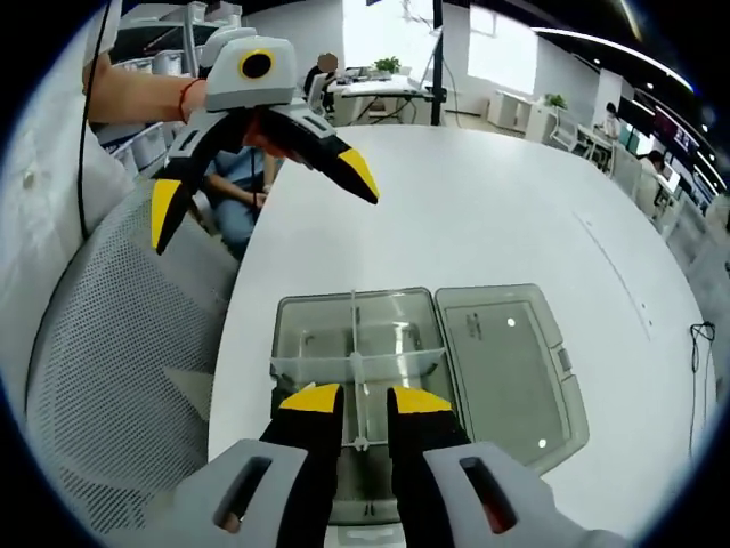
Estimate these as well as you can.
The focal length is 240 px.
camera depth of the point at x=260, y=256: 0.27 m
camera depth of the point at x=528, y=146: 0.56 m
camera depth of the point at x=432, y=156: 0.44 m
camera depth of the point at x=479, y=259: 0.25 m
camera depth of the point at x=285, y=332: 0.17 m
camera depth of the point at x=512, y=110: 2.94 m
